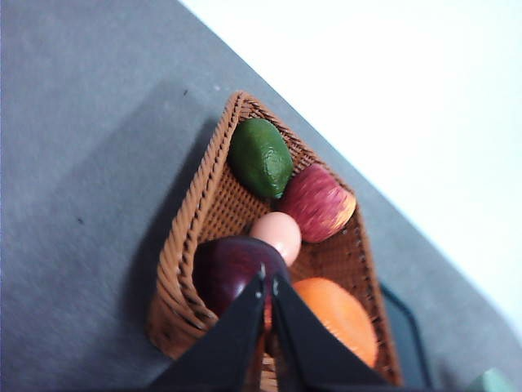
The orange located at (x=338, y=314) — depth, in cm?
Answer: 24 cm.
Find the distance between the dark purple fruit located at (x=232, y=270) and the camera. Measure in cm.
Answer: 20 cm.
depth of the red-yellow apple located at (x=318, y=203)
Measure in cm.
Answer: 35 cm.
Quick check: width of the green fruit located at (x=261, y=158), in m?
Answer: 0.06 m.
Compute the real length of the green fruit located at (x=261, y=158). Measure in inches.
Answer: 3 in.
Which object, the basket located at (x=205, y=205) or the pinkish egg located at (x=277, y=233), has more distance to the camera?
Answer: The pinkish egg.
